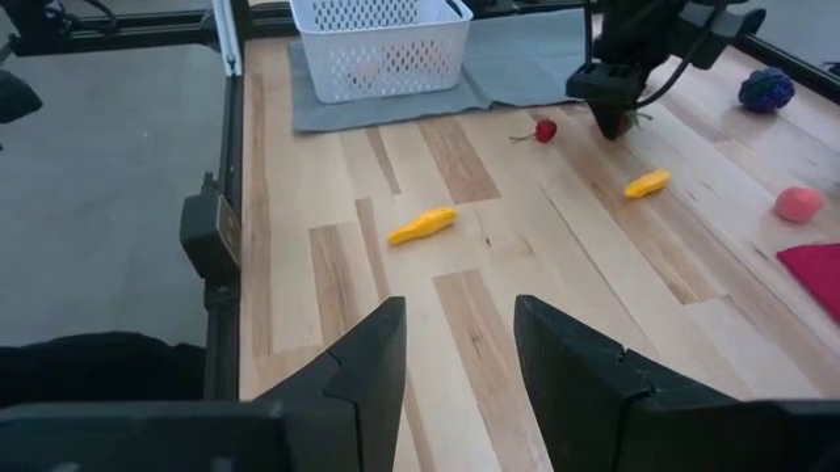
<question>Seen from the camera, does reaching the small red fruit at column 546, row 126 from its right put the hand between the pink ball and the small red fruit at column 546, row 126?
1. yes 2. no</question>
<answer>1</answer>
<question>If this image were mirrored top-to-bottom, would the pink ball then be to the left or right of the small red fruit at column 546, row 126?
1. right 2. left</question>
<answer>1</answer>
